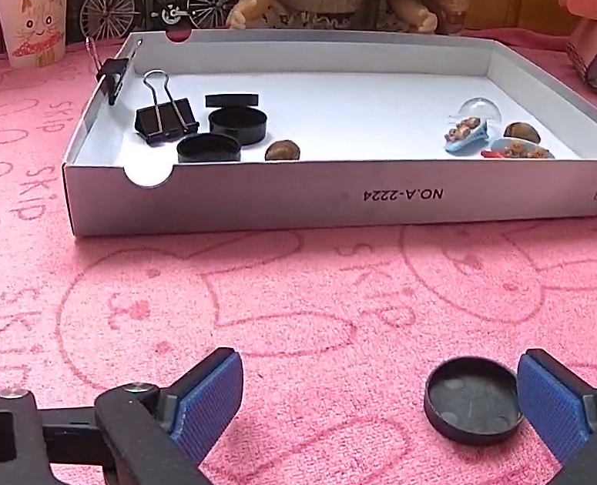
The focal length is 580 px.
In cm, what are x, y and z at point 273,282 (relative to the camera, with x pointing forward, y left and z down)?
(22.8, 1.0, 1.6)

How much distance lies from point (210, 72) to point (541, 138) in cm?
25.1

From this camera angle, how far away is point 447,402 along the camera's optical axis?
17.4cm

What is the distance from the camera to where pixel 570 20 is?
23.27 inches

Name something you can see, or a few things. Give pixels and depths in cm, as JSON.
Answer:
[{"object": "black lid", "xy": [472, 409], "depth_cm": 17.2}, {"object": "white tray", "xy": [357, 201], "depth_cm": 25.2}, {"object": "binder clip", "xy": [165, 118], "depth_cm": 32.8}]

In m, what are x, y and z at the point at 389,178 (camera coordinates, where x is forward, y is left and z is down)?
(0.248, -0.039, -0.028)

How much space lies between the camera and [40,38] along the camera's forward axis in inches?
17.46

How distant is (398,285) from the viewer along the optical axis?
0.229m

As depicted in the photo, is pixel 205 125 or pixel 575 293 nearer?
pixel 575 293

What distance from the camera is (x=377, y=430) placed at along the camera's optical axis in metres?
0.171

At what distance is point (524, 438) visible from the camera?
166mm

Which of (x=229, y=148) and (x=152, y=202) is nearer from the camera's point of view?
(x=152, y=202)

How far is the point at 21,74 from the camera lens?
442 millimetres

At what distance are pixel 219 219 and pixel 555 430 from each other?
17.3cm

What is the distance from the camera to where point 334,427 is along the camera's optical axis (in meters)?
0.172

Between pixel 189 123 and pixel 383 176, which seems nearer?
pixel 383 176

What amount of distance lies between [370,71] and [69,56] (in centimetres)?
27.5

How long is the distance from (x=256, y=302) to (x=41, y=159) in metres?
0.176
